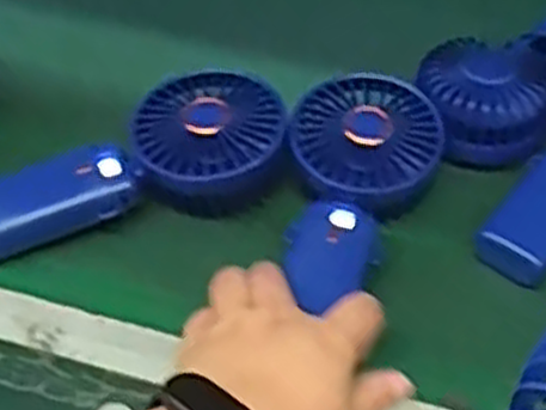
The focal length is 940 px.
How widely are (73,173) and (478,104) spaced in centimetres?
23.3

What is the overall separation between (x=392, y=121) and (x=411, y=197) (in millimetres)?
45

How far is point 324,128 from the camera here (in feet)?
1.790

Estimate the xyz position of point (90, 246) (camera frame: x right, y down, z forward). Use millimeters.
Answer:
(-105, 25, 556)

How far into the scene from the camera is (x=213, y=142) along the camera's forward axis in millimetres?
543

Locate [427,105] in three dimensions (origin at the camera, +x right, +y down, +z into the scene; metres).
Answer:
(0.090, -0.058, 0.552)

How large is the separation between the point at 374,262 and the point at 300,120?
9.9 centimetres

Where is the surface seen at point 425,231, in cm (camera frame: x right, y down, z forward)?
(9.5, 1.6, 58.3)

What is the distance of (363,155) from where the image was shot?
540 millimetres

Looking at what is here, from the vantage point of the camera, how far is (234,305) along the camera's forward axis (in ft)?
1.489

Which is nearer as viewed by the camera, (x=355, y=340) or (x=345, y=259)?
(x=355, y=340)

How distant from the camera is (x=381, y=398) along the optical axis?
458mm

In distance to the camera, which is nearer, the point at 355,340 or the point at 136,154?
the point at 355,340

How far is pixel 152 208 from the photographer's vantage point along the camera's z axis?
55.4cm

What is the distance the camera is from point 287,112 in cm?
55.2

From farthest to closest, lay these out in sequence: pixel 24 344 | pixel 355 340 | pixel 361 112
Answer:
pixel 361 112
pixel 24 344
pixel 355 340

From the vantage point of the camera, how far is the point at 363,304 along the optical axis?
0.464 meters

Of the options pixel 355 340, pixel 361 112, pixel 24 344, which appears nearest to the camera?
pixel 355 340

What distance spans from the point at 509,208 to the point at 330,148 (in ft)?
0.350

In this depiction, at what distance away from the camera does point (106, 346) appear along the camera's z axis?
0.495 m

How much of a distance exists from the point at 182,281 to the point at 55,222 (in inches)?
3.55

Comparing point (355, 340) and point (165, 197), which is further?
point (165, 197)

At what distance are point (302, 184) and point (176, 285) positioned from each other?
102 millimetres
